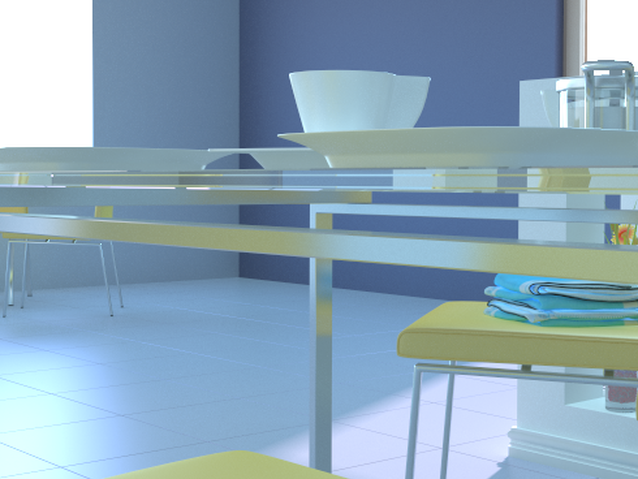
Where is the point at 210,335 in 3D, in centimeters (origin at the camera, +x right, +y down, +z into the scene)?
(-41, 36, 444)

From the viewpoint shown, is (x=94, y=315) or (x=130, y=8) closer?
(x=94, y=315)

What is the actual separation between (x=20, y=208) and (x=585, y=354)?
470 centimetres

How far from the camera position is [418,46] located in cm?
582

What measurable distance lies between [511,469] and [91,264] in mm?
4492

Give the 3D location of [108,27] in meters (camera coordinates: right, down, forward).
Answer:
(-1.17, -1.18, 6.51)

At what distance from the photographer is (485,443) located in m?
2.58

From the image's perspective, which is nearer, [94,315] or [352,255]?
[352,255]

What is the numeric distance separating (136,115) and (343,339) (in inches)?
110

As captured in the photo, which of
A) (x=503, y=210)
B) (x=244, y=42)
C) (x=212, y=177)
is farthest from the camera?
(x=244, y=42)

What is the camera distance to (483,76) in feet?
18.0

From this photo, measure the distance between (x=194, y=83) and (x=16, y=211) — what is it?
1491 millimetres

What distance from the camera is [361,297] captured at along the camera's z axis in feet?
19.3

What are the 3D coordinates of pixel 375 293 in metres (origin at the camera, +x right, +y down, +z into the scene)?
(0.30, 0.28, 6.09)

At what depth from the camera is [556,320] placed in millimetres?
1626

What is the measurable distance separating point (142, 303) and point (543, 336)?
4.18m

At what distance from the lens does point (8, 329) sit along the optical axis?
4.62 m

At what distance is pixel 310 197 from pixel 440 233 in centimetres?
421

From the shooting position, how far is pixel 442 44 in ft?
18.7

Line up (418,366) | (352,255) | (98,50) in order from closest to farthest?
1. (352,255)
2. (418,366)
3. (98,50)

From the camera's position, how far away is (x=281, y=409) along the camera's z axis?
2.99 meters

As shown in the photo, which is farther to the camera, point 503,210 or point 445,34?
point 445,34

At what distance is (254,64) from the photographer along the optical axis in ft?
22.8
